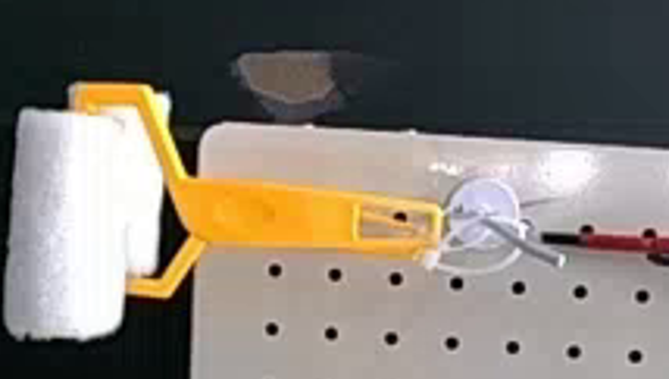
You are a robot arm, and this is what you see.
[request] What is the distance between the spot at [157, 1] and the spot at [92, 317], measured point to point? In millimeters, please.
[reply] roughly 189 mm
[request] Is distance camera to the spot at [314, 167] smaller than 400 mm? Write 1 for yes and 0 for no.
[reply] 1
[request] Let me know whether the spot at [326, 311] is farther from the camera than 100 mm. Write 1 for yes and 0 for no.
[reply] 1
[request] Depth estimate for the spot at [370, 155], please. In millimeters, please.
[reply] 320 mm from the camera.
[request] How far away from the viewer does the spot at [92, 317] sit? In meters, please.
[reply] It's about 0.236 m away.
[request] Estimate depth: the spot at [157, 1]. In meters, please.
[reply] 0.359 m.
